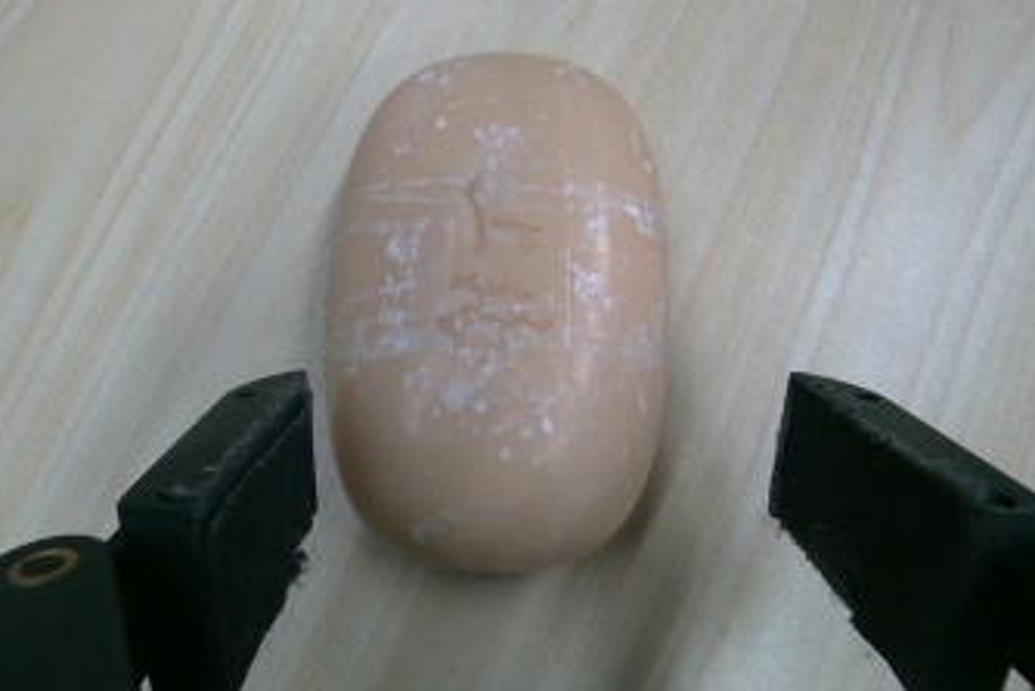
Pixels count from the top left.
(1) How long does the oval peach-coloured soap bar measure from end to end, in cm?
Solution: 9 centimeters
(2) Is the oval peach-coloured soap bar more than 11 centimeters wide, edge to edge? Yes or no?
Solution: no
